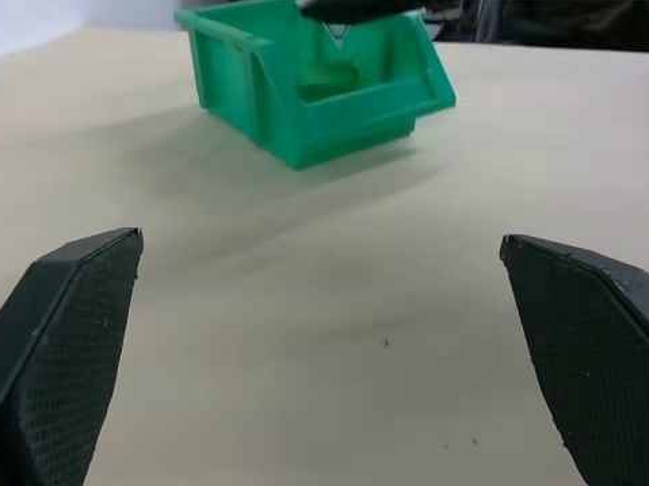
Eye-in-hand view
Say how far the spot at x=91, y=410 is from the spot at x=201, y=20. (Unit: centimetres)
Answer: 36.0 cm
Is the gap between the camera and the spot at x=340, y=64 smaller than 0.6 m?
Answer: Yes
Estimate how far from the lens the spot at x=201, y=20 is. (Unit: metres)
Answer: 0.377 m
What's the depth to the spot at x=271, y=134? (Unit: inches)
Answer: 14.4 in
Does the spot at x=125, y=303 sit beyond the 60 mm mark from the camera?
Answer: Yes
